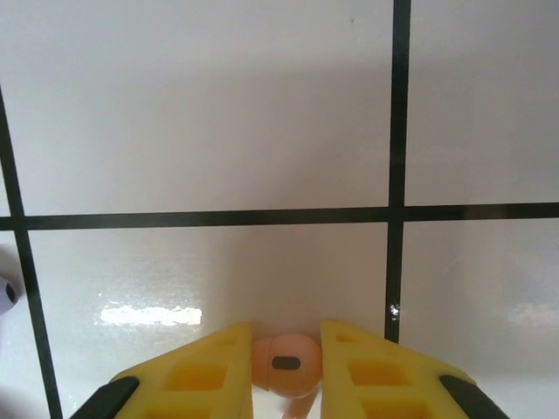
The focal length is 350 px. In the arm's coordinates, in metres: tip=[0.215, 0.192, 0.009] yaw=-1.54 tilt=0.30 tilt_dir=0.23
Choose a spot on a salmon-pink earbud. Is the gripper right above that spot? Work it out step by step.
Salmon-pink earbud: at (286, 360)
Where the gripper would land: (286, 340)
Gap right in the picture ≈ 0.000 m
Gap up in the picture ≈ -0.002 m
Picture right, in the arm's axes = (cos(yaw), sin(yaw)) = (cos(-1.54), sin(-1.54)) = (0.031, -1.000)
Picture up, in the arm's axes = (-sin(yaw), cos(yaw)) = (1.000, 0.031)
Move = gap right * picture right + gap up * picture up = 0.000 * (0.031, -1.000) + (-0.002) * (1.000, 0.031) = (-0.002, 0.000) m
Target = tip + move = (0.215, 0.192) + (-0.002, 0.000) = (0.213, 0.192) m
Length of the move = sqrt((-0.002)^2 + 0.000^2) = 0.002 m
Lined up (within 0.02 m)? 0.002 < 0.02, so yes
